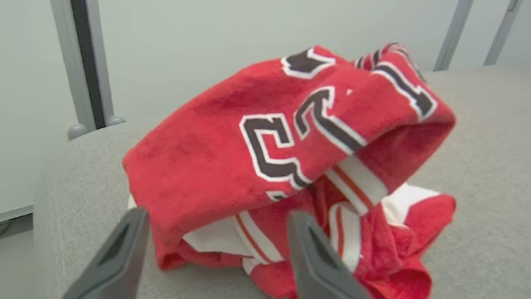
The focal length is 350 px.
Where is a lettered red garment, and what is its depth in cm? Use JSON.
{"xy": [308, 137], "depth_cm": 15.2}
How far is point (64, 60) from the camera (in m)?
0.633
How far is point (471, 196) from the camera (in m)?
0.326
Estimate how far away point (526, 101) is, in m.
0.520
